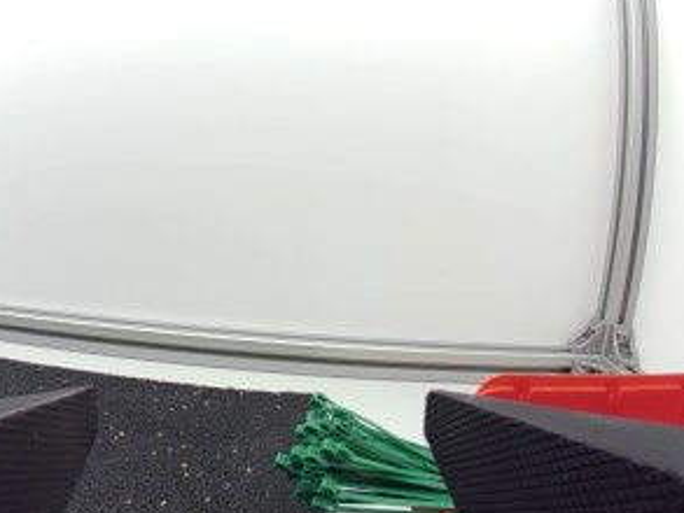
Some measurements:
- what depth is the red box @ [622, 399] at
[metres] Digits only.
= 0.314
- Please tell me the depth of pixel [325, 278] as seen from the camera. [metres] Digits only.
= 0.635
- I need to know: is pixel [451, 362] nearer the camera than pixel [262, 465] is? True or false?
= False.
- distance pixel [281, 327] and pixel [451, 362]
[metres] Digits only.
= 0.211
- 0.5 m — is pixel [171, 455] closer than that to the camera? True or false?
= True.
